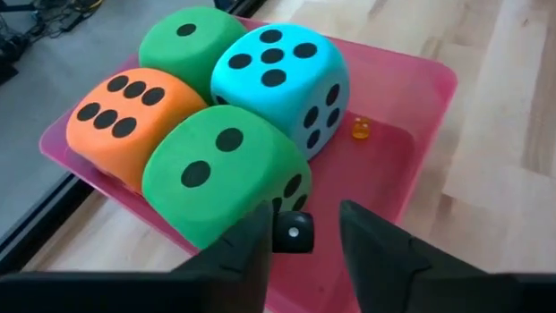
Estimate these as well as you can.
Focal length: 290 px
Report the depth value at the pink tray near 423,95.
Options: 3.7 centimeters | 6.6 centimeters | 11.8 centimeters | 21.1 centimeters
21.1 centimeters
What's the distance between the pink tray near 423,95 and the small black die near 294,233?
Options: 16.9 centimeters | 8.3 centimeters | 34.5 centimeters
16.9 centimeters
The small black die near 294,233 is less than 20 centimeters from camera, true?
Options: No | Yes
Yes
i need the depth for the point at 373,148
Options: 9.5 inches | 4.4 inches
9.5 inches
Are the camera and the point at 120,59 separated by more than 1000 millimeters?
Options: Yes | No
Yes
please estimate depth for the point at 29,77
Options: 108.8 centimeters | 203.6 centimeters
203.6 centimeters
